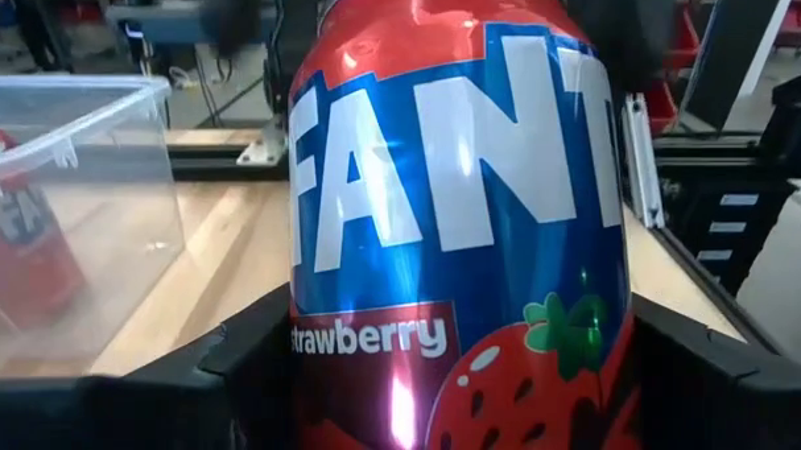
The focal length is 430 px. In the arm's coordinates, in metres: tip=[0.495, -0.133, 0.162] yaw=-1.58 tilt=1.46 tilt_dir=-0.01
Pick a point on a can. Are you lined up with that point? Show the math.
Can: pixel (34, 273)
Spot straight below the gripper: below the image
Gap right in the image ≈ -0.221 m
Gap up in the image ≈ 0.108 m
Image right, in the arm's axes = (cos(yaw), sin(yaw)) = (cos(-1.58), sin(-1.58)) = (-0.009, -1.000)
Image up, in the arm's axes = (-sin(yaw), cos(yaw)) = (1.000, -0.009)
Move = gap right × image right + gap up × image up = -0.221 × (-0.009, -1.000) + 0.108 × (1.000, -0.009) = (0.110, 0.220) m
Target = tip + move = (0.495, -0.133) + (0.110, 0.220) = (0.605, 0.087) m
Length of the move = √(0.110² + 0.220²) = 0.246 m
Lined up (within 0.02 m)? 0.246 ≥ 0.02, so no
